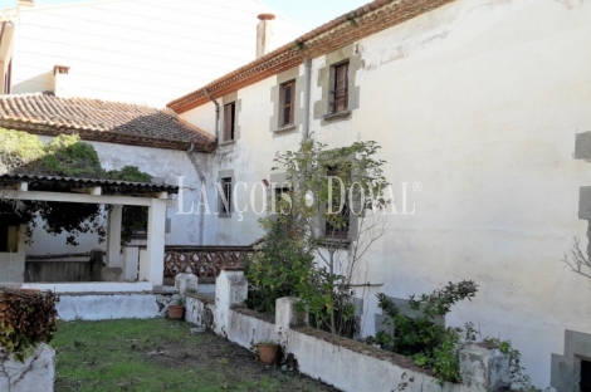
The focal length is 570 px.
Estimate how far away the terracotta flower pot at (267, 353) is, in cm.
756.6
